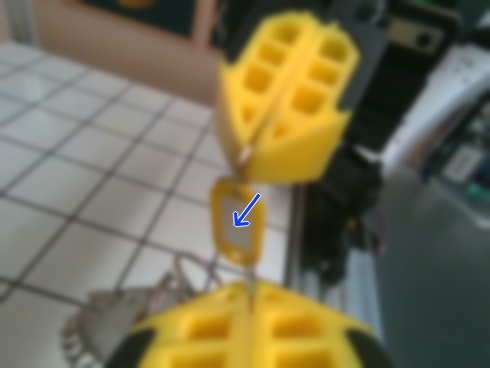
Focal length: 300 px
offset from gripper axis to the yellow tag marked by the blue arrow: Left 4 mm, up 8 mm.
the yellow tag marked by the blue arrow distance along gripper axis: 28 mm.
